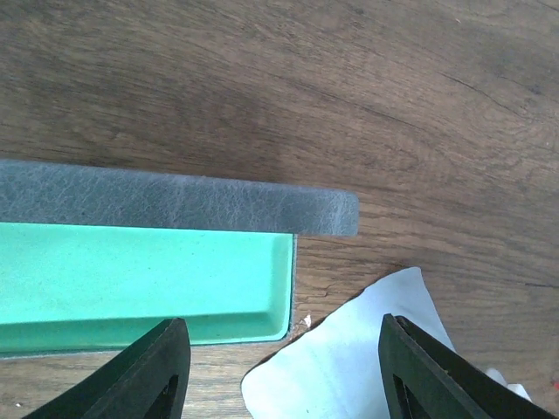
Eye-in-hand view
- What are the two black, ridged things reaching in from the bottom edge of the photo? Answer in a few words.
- The gripper's fingers
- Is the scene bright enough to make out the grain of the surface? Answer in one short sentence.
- Yes, the lighting is bright enough to show the wood grain clearly.
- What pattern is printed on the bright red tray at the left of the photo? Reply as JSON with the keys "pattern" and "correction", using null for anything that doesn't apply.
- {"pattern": null, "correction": "The tray at the left is turquoise green, not red, and its surface is plain."}
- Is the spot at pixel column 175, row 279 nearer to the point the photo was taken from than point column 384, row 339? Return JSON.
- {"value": false}
